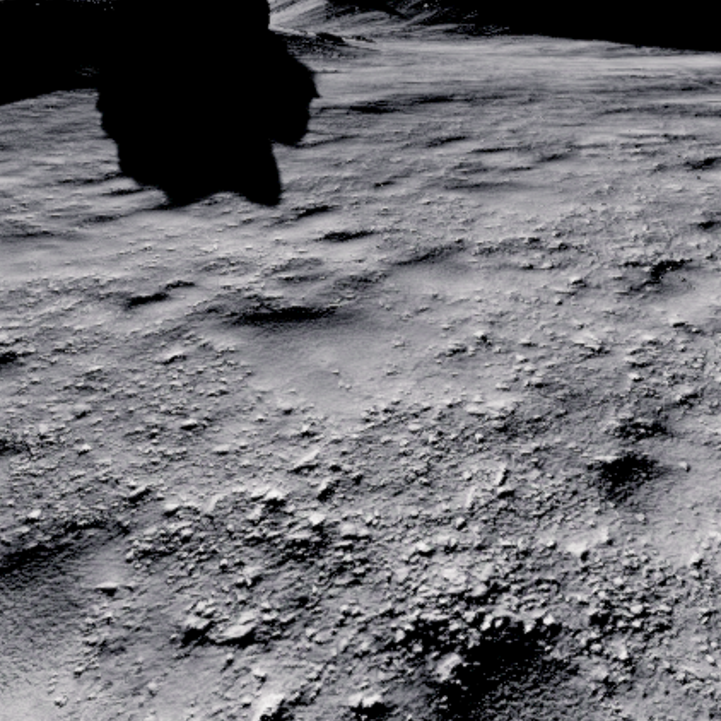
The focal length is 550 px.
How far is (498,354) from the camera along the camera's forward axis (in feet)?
13.2

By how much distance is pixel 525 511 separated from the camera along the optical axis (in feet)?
9.41

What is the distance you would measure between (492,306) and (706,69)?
21.9 metres

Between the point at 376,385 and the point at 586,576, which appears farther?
the point at 376,385

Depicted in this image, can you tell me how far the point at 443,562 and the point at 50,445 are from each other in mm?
2511

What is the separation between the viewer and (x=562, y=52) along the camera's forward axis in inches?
1403

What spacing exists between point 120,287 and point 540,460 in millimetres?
4187

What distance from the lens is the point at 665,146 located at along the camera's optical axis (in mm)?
8422

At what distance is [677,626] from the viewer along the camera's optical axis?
7.73ft

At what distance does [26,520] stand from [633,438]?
11.2ft

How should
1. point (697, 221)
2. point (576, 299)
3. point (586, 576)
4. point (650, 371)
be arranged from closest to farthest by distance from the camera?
point (586, 576), point (650, 371), point (576, 299), point (697, 221)

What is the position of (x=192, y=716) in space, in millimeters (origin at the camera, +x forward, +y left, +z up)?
(2187, 636, -1335)

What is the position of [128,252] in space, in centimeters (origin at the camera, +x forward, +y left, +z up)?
(615, 264, 125)

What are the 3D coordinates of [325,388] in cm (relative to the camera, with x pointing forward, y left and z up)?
(383, 24, -18)

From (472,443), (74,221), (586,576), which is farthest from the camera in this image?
(74,221)

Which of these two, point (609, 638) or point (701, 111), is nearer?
point (609, 638)

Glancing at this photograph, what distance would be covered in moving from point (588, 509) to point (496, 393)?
1007 millimetres

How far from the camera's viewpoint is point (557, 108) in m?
11.6

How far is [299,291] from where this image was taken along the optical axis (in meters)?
5.03

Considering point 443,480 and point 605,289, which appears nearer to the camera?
point 443,480

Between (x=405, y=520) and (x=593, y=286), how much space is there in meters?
3.05

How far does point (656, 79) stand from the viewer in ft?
51.4

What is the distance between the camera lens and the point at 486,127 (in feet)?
33.8
